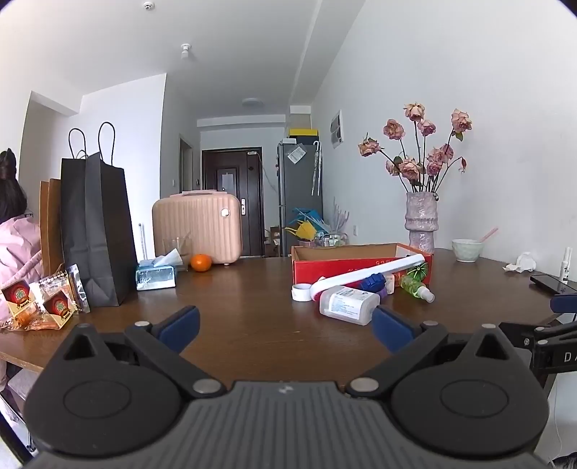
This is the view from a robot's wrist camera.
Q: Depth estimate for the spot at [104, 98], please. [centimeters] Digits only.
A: 257.3
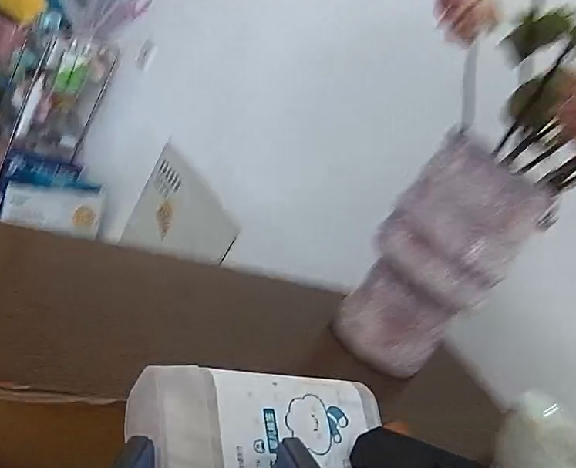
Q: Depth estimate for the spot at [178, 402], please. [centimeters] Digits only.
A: 15.2
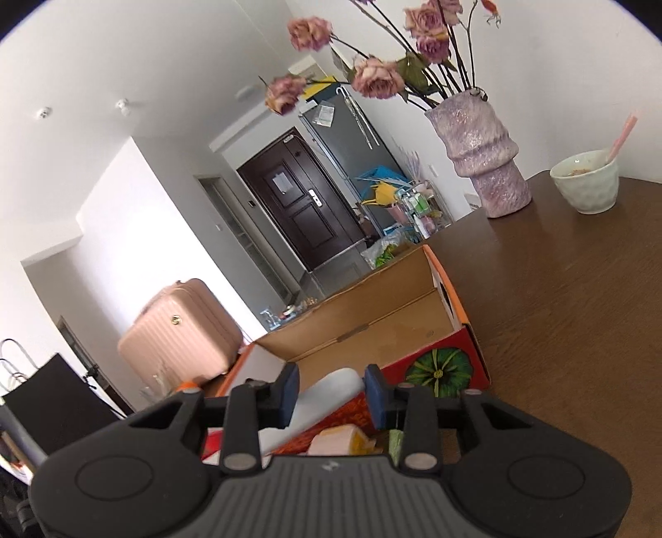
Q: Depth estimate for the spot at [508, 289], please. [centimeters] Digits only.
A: 32.7
